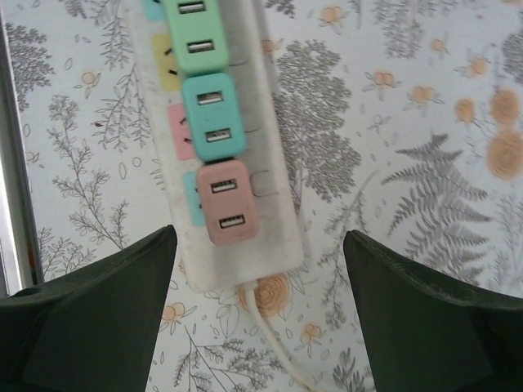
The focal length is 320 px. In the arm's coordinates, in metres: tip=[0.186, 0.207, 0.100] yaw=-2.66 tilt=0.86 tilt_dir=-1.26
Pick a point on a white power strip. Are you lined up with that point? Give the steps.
White power strip: at (215, 267)
Where the gripper would land, going straight down: (253, 231)
Offset right in the image ≈ -0.016 m
Offset up in the image ≈ -0.029 m
Image right, in the arm's axes = (cos(yaw), sin(yaw)) = (cos(-2.66), sin(-2.66)) = (-0.886, -0.463)
Image up, in the arm's axes = (-sin(yaw), cos(yaw)) = (0.463, -0.886)
Move = offset right · image right + offset up · image up = -0.016 · (-0.886, -0.463) + (-0.029) · (0.463, -0.886) = (0.001, 0.033) m
New position = tip + move = (0.186, 0.207) + (0.001, 0.033) = (0.187, 0.240) m
Distance to move = √(0.001² + 0.033²) = 0.033 m
Lined up (within 0.02 m)? 0.033 ≥ 0.02, so no
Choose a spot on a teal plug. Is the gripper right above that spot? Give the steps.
Teal plug: at (211, 105)
Where the gripper would land, going straight down: (253, 231)
Offset right in the image ≈ -0.021 m
Offset up in the image ≈ 0.061 m
Image right, in the arm's axes = (cos(yaw), sin(yaw)) = (cos(-2.66), sin(-2.66)) = (-0.886, -0.463)
Image up, in the arm's axes = (-sin(yaw), cos(yaw)) = (0.463, -0.886)
Move = offset right · image right + offset up · image up = -0.021 · (-0.886, -0.463) + 0.061 · (0.463, -0.886) = (0.047, -0.044) m
New position = tip + move = (0.186, 0.207) + (0.047, -0.044) = (0.233, 0.163) m
Distance to move = √(0.047² + (-0.044)²) = 0.064 m
Lined up (within 0.02 m)? 0.064 ≥ 0.02, so no
